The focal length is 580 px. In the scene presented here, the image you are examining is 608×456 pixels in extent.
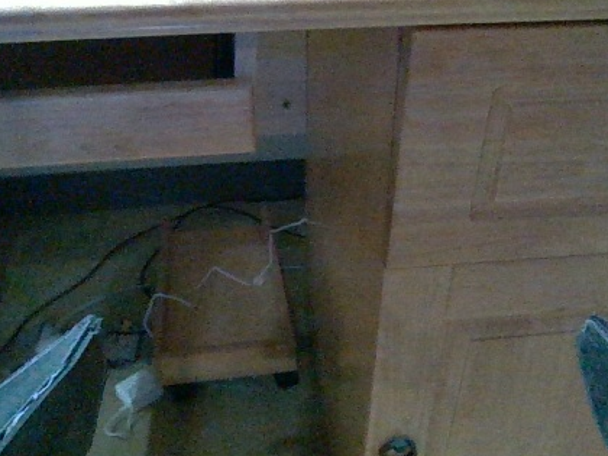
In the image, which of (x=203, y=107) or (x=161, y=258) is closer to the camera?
(x=203, y=107)

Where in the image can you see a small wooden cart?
[226,306]

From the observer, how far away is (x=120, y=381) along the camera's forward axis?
1.133m

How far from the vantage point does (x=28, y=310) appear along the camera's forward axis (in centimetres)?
130.1

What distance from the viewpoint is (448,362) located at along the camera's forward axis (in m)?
0.549

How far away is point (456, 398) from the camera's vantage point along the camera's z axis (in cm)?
57.9

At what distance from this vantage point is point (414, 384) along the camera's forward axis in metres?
0.561

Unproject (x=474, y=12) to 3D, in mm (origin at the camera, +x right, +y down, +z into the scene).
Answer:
(106, -134, 356)

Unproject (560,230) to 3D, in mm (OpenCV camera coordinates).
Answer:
(209, 2, 473)

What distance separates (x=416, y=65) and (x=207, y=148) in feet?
0.491

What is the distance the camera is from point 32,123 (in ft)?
1.190

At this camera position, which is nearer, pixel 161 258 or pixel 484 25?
pixel 484 25

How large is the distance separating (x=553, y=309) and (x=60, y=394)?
51.4 centimetres

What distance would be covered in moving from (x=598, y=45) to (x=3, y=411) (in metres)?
0.418

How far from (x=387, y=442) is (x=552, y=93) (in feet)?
1.259

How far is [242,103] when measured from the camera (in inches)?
15.01

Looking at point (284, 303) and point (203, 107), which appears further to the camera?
point (284, 303)

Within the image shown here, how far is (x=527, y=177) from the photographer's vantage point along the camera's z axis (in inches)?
17.32
